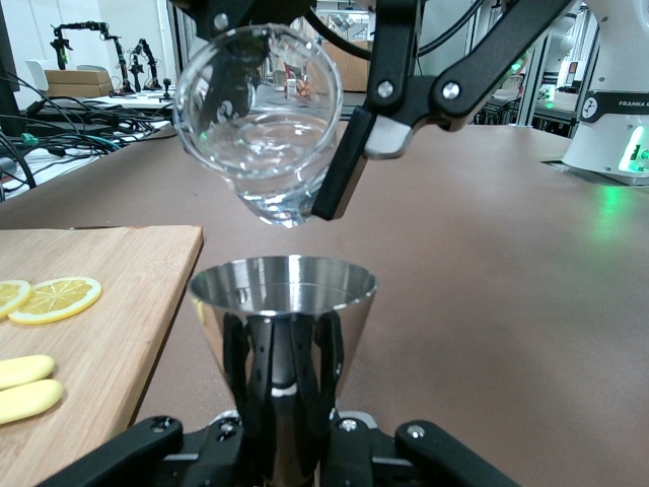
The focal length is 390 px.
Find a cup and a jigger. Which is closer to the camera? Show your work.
Cup: at (260, 126), depth ≈ 16.6 cm
Jigger: at (282, 317), depth ≈ 9.0 cm
Comparison: 9.0 < 16.6
Closer to the camera: jigger
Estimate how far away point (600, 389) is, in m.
0.244
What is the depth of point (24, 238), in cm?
38.1
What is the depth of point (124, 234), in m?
0.392
